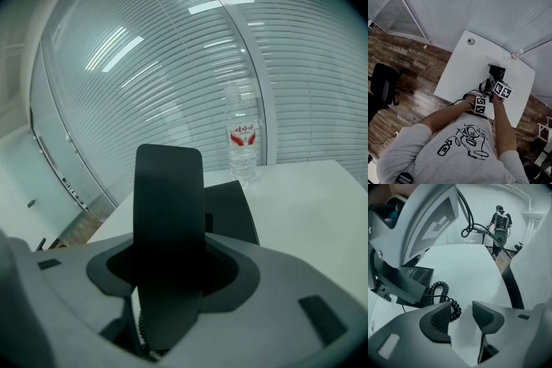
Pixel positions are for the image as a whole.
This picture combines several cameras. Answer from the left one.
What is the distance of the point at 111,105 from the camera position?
0.35m

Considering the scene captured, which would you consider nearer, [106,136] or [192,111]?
[192,111]

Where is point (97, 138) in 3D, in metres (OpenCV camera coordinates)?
(-0.484, -0.260, 0.482)

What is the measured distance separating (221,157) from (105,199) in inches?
41.47

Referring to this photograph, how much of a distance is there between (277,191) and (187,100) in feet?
1.20

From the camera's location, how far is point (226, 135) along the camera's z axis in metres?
0.22

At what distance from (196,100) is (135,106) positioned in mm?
236

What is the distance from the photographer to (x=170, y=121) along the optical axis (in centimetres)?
35.4

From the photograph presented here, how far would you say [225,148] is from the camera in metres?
0.36

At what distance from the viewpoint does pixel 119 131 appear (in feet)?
1.40

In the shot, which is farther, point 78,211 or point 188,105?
point 78,211

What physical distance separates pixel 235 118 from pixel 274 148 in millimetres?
195

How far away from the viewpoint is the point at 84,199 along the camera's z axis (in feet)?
3.95

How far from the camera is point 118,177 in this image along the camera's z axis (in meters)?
0.64

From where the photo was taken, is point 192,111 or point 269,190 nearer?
point 269,190

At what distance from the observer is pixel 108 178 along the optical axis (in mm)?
677

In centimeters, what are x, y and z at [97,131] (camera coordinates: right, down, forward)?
(-46.9, -28.9, 45.2)
